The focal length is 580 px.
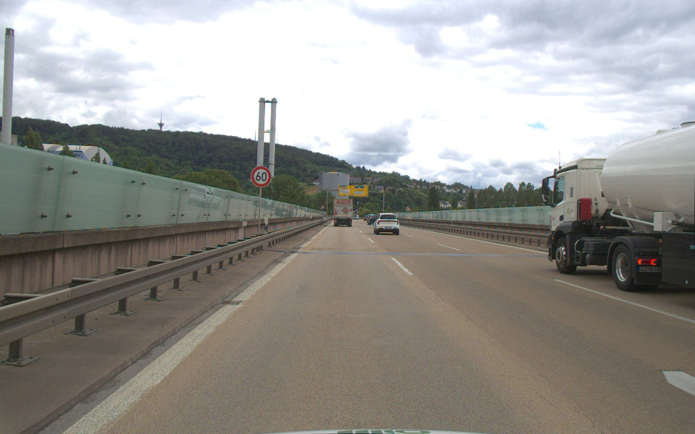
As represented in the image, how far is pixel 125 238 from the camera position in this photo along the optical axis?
10247 millimetres

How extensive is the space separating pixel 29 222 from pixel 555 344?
671 centimetres

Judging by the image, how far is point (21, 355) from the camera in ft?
18.0

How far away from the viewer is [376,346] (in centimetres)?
694

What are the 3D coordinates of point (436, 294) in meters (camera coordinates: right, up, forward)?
(1.66, -1.53, 11.61)

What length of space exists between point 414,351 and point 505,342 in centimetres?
130

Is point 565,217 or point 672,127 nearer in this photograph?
point 672,127

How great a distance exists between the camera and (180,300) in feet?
31.2

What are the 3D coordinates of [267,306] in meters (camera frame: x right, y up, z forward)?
(-1.45, -1.49, 9.87)

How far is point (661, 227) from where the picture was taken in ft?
40.9

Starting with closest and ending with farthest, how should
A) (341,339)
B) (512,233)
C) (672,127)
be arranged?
(341,339) → (672,127) → (512,233)

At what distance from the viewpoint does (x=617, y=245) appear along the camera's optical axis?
14027mm

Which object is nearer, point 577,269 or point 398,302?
point 398,302

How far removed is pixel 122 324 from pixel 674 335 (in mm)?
7261

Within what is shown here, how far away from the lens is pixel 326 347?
22.4 ft

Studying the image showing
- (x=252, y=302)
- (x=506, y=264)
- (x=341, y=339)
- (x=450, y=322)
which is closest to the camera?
(x=341, y=339)

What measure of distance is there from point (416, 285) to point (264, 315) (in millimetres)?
5014

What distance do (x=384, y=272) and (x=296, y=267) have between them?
2699mm

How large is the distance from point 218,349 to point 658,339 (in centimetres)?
556

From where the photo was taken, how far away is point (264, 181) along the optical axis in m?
21.5

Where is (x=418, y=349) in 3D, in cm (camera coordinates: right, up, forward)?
(77, -151, 679)

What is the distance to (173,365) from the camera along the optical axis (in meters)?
5.96
